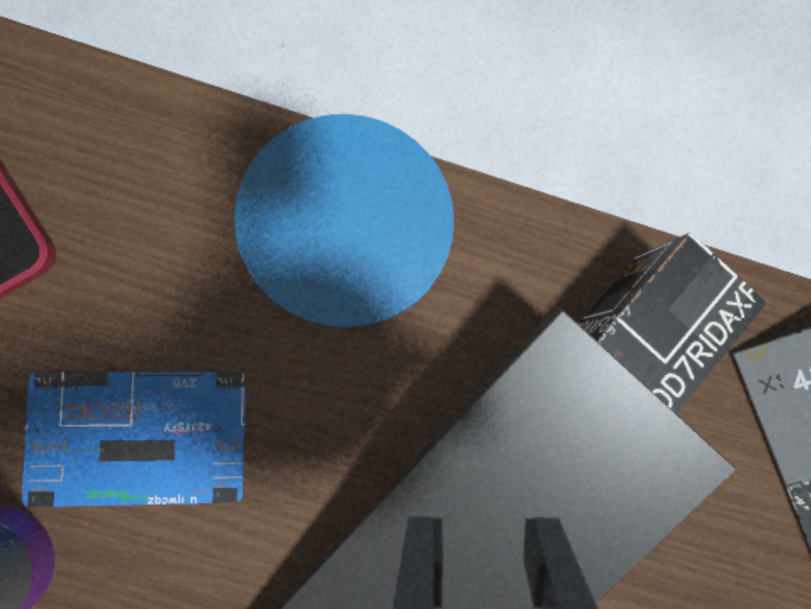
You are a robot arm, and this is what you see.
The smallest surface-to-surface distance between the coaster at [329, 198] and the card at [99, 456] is 3.2cm.
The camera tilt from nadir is 7 degrees.
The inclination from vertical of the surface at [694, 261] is 90 degrees.
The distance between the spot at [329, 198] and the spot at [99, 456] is 14.2cm.
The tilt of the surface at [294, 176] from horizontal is 0 degrees.
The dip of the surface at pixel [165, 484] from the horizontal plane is 0 degrees.
